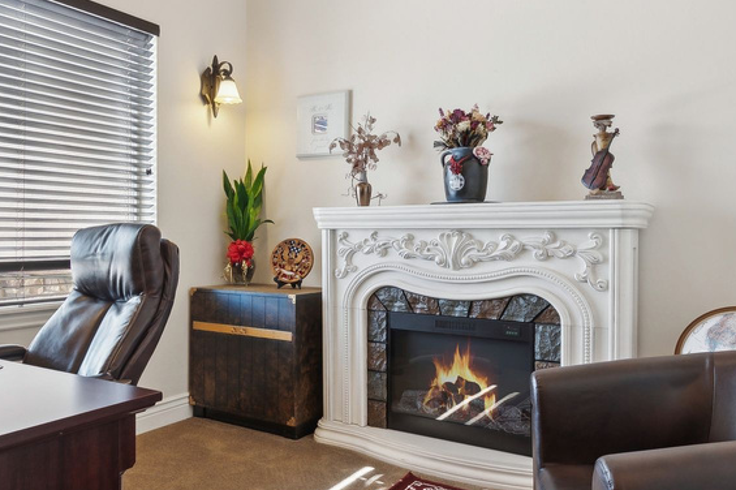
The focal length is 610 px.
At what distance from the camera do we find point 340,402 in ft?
10.3

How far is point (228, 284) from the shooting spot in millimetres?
3720

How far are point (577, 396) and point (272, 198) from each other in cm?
255

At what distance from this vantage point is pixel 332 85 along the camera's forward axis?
11.8ft

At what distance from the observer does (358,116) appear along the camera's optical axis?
3503 millimetres

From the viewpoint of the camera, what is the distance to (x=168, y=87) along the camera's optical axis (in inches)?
133

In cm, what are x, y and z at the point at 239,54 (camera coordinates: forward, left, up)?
(389, 86, 125)

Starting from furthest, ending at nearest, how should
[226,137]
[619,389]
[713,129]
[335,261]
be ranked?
1. [226,137]
2. [335,261]
3. [713,129]
4. [619,389]

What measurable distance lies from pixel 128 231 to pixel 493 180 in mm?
1833

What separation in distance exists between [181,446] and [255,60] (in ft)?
7.85

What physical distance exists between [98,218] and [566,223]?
7.45 ft

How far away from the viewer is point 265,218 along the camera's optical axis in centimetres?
384

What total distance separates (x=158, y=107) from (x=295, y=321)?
4.70ft

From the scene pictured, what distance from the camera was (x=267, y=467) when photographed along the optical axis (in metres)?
2.79

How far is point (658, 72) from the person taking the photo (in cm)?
277

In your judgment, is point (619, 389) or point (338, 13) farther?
point (338, 13)

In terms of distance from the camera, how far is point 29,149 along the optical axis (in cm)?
274

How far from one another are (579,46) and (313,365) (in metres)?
2.05

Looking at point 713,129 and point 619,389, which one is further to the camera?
point 713,129

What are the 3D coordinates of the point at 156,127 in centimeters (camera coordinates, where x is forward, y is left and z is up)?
(332, 120, 67)

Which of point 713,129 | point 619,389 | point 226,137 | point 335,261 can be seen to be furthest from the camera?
point 226,137

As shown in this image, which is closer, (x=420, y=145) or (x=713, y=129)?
(x=713, y=129)

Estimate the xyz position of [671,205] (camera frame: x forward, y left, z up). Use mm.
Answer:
(2759, -1298, 178)
